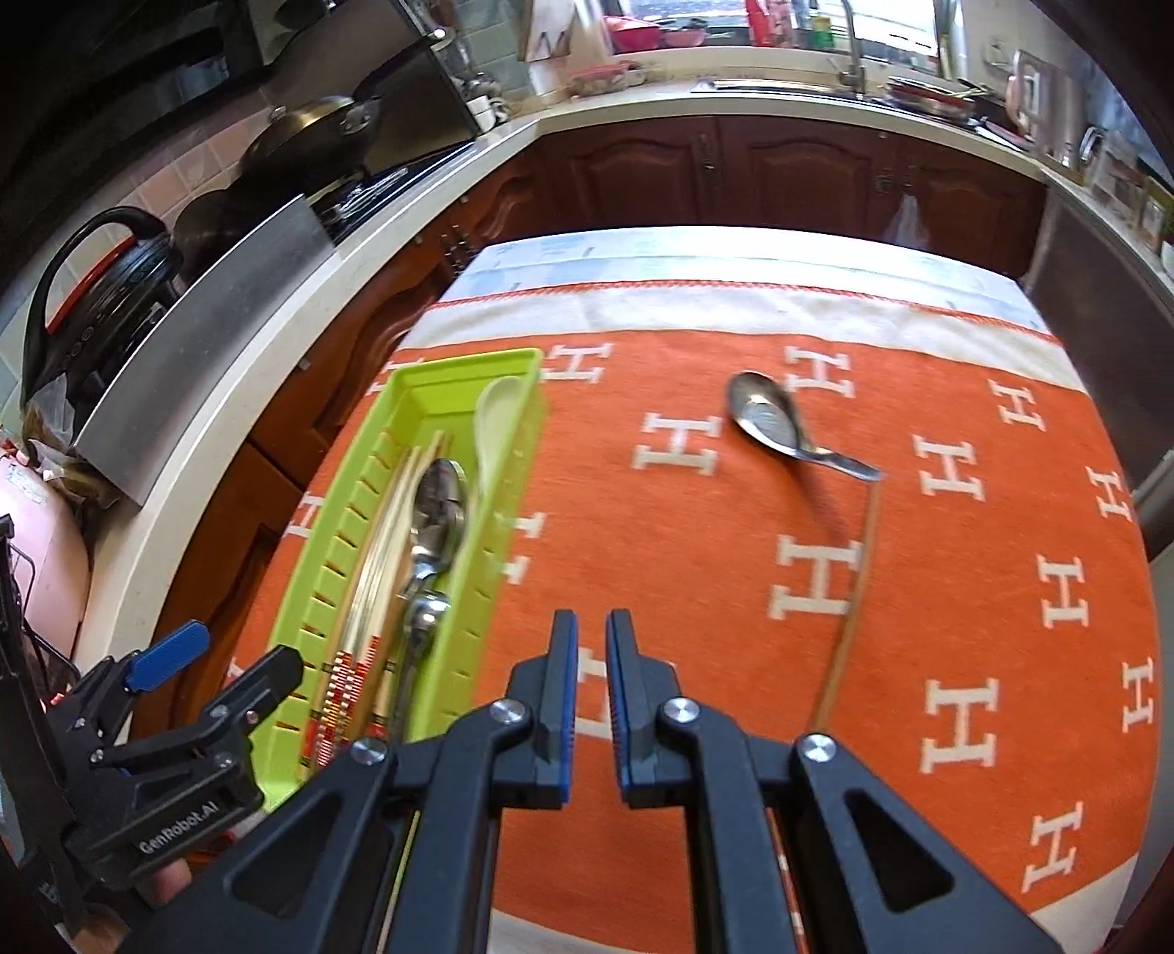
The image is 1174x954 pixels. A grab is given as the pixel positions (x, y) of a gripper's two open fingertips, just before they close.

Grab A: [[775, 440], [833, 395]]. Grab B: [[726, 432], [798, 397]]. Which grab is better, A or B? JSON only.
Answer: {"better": "B", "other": "slips"}

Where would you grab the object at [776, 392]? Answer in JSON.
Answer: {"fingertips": [[738, 445], [803, 400]]}

